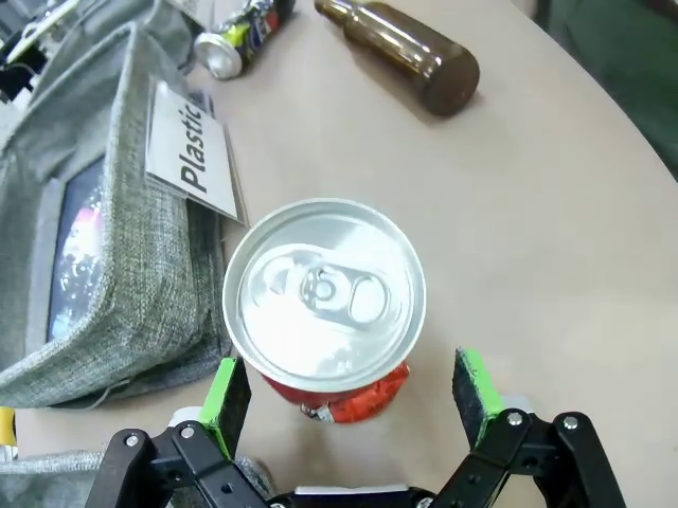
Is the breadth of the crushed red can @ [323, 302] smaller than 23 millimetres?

no

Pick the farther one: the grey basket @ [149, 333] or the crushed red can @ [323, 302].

grey basket

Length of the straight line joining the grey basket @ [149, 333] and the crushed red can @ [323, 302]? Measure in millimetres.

120

